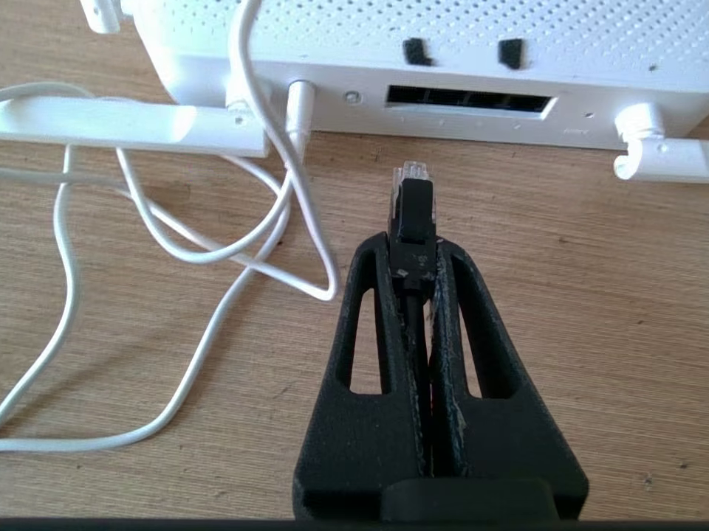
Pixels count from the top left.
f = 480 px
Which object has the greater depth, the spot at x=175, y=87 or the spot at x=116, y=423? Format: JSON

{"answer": "spot at x=175, y=87"}

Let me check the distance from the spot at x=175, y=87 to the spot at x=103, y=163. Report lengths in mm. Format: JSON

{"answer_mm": 38}

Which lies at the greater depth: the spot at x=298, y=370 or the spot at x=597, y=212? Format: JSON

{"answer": "spot at x=597, y=212"}

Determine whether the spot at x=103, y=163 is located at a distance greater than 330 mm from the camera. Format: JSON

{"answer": false}

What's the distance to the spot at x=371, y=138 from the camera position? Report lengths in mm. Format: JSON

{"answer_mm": 177}

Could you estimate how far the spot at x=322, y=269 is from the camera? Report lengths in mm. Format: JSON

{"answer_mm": 157}

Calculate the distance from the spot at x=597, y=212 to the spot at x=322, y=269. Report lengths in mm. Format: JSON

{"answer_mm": 100}

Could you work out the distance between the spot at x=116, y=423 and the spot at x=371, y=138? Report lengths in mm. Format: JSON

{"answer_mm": 125}

